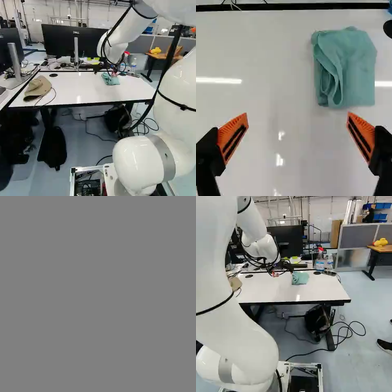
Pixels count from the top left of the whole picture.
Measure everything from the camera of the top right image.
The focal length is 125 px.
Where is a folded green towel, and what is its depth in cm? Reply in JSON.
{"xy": [346, 68], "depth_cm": 33.7}
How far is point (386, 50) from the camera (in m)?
0.387
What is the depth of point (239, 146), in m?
0.295
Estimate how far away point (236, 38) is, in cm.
40.5
